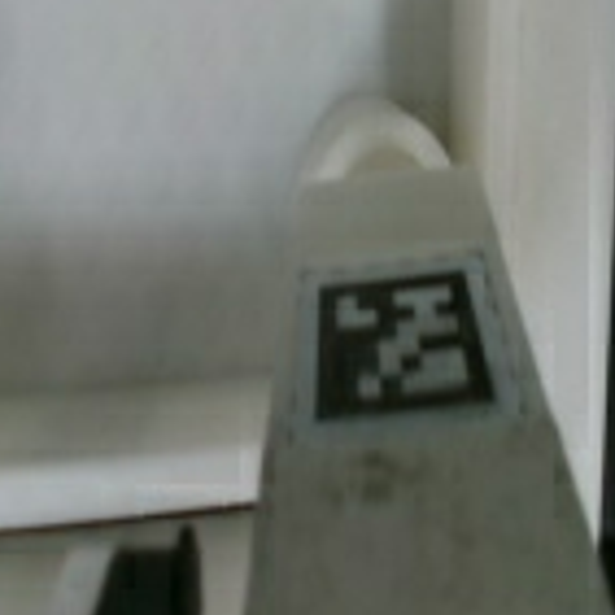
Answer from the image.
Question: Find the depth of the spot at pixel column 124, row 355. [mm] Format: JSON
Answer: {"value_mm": 153}

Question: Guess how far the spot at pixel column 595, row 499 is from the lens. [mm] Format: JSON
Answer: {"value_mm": 141}

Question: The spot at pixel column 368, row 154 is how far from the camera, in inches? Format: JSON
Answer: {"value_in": 5.4}

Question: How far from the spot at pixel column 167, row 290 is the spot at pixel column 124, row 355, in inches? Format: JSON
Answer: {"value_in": 0.5}

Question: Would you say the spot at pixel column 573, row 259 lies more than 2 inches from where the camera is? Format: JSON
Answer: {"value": true}

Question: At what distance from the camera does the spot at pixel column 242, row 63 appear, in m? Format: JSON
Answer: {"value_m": 0.147}

